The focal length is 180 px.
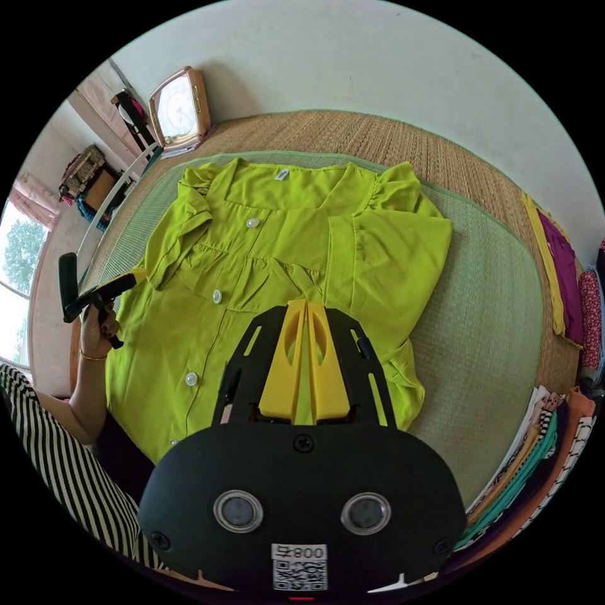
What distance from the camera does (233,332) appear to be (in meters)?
0.232

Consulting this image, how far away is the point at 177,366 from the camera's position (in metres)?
0.231

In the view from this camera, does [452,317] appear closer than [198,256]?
Yes

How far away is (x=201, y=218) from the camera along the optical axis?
27.8 cm

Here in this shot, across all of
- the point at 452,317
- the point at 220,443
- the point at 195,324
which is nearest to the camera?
the point at 220,443

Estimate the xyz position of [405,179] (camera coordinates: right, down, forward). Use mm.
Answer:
(166, -208, 218)

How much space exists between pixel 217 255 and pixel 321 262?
17.6 centimetres

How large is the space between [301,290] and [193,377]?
20.5cm

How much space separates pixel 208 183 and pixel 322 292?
367mm

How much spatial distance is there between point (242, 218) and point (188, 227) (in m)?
0.115

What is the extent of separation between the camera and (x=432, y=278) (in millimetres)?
189

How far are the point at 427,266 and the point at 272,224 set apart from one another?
235mm

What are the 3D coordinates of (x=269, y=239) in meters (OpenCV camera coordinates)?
(-0.054, -0.101, 0.254)

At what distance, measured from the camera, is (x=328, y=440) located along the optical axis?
0.045 metres

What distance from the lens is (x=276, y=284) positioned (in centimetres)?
23.4

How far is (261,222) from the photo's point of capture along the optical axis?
0.266 metres

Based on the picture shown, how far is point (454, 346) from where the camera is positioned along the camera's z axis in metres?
0.179

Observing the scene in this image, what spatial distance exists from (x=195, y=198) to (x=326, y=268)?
31.8cm

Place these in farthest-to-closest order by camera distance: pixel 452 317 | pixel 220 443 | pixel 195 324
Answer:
pixel 195 324 > pixel 452 317 > pixel 220 443

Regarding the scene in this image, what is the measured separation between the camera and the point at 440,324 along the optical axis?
0.190 m

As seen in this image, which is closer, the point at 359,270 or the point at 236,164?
the point at 359,270

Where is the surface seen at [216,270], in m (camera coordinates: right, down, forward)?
(-0.144, -0.059, 0.263)
